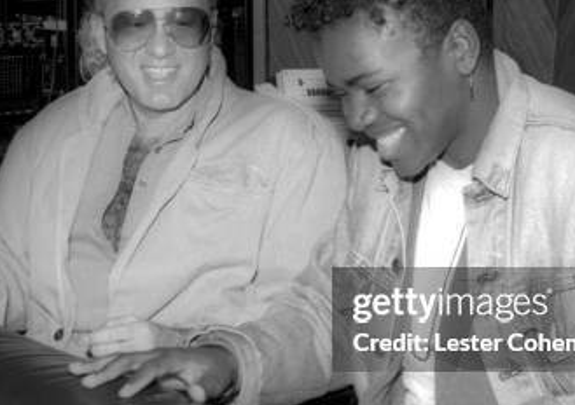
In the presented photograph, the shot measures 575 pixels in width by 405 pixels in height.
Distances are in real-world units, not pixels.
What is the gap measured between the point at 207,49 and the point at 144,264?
0.43 meters

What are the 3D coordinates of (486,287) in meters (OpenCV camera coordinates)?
(0.30, 0.13, 2.24)

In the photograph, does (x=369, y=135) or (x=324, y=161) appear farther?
(x=324, y=161)

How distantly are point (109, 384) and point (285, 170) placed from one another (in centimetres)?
71

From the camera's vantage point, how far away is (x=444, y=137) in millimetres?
2175

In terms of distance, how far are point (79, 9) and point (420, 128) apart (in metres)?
3.17

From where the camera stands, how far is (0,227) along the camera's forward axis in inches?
116

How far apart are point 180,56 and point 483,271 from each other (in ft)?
2.63

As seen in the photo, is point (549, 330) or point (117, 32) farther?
point (117, 32)

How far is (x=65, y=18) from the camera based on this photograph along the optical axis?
510 cm

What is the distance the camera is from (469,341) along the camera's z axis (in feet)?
7.54

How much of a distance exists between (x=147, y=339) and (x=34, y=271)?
0.44 m

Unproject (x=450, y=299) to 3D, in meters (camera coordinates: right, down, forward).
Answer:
(0.26, 0.15, 2.32)

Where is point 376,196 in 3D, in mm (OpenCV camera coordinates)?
(149, -10, 2435)

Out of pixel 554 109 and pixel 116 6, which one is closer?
pixel 554 109

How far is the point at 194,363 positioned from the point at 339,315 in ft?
1.16

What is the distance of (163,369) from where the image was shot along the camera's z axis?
2.21m

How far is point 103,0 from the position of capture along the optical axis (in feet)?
9.09

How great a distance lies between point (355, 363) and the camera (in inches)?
97.4

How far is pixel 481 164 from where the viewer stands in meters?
2.19

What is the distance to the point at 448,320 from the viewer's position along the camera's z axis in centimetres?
232
